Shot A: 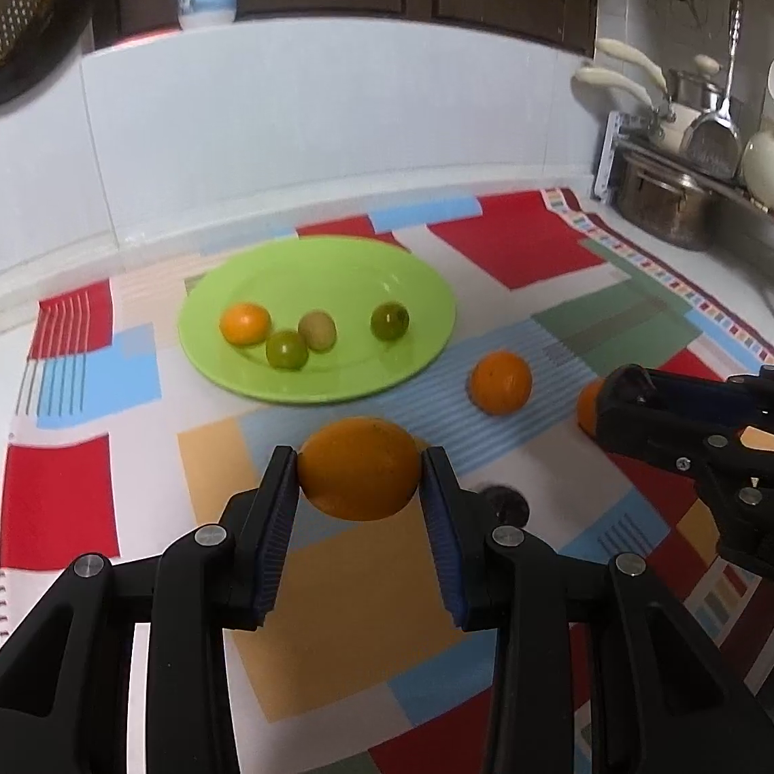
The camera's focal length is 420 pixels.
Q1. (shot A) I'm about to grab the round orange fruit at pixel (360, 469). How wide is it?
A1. ~3.5 centimeters

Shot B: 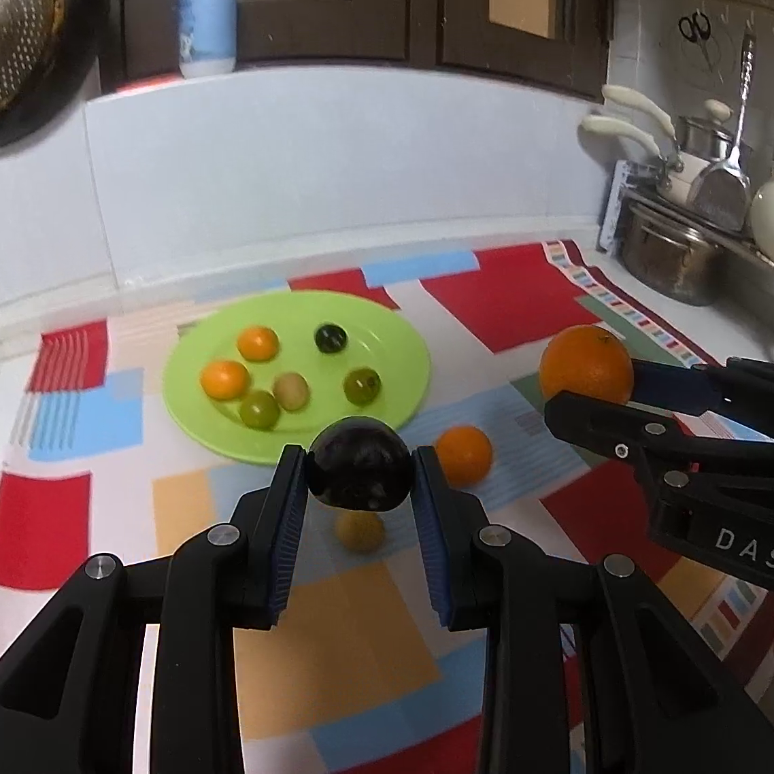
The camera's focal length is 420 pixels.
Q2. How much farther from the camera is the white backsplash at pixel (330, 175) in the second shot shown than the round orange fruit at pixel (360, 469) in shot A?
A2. 31.6 centimeters

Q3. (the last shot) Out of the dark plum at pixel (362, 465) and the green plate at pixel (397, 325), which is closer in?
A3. The dark plum

